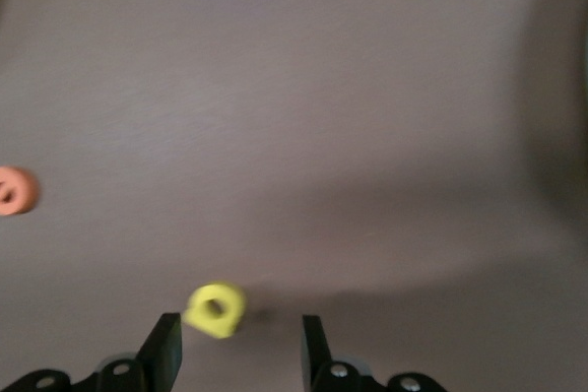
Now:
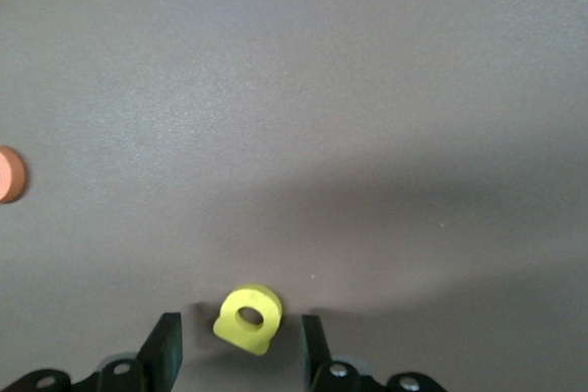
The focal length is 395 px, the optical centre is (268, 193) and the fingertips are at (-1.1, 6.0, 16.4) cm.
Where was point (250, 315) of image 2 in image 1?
[217, 305]
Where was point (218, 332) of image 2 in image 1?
[187, 320]
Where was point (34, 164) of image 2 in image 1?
[44, 180]
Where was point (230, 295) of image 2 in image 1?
[199, 289]
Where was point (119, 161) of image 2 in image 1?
[119, 174]
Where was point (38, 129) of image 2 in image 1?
[49, 149]
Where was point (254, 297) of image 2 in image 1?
[222, 290]
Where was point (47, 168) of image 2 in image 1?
[55, 183]
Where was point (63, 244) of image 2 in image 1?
[67, 247]
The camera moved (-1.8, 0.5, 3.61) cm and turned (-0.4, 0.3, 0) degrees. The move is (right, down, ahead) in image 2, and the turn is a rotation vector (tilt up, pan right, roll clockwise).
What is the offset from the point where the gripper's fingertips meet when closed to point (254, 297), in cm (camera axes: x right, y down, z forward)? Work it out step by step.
In image 1: (222, 290)
Lens distortion: small
Corrected for the turn = (222, 290) rotated by (0.4, -0.3, 0) degrees = (220, 287)
Disparity in x = 220 - 254 = -34 px
Pixels from centre = 220 - 268 = -48 px
Depth = (focal length * move right - pixels from centre * move ahead) / disparity = (395 * (-1.8) - (-48) * 3.61) / (-34) = (-711 - (-173.28)) / (-34) = -537.72 / (-34) = 15.8 cm
Right of the camera = (x - centre x) * depth / focal length = (254 - 268) * 15.8 / 395 = -0.6 cm
Down from the camera = (y - centre y) * depth / focal length = (297 - 193) * 15.8 / 395 = 4.2 cm
From the fingertips = (right, down, depth) - fingertips = (-0.6, 4.2, 15.8) - (-1.1, 6.0, 16.4) = (0.5, -1.8, -0.6) cm
Would the fingertips close on that exact spot? no
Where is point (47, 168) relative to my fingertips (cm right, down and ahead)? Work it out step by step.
In image 1: (55, 183)
Lens distortion: small, but there's too little parallax to triangulate reliably
Estimated depth: about 17.0 cm
Right of the camera = (x - centre x) * depth / focal length = (47 - 268) * 17.0 / 395 = -9.5 cm
Down from the camera = (y - centre y) * depth / focal length = (168 - 193) * 17.0 / 395 = -1.1 cm
From the fingertips = (right, down, depth) - fingertips = (-9.5, -1.1, 17.0) - (-1.1, 6.0, 16.4) = (-8.4, -7.1, 0.6) cm
Would the fingertips close on that exact spot? no
